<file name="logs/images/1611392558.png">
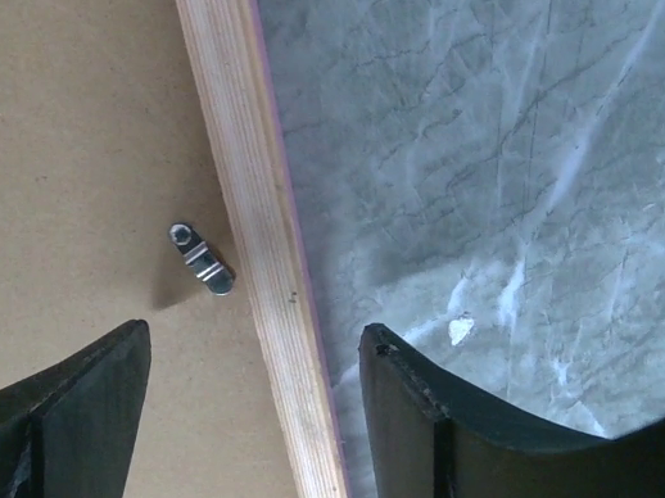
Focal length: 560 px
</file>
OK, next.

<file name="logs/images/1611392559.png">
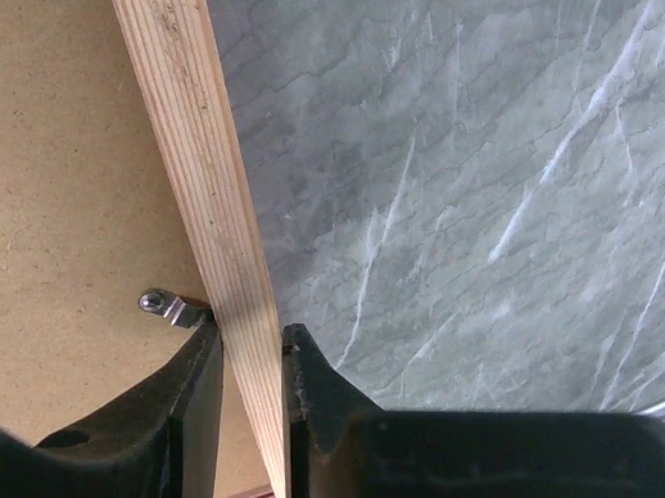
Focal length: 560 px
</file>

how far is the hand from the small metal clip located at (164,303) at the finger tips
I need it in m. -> 0.026 m
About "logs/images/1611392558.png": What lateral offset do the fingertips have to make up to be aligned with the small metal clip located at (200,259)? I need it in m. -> left by 0.016 m
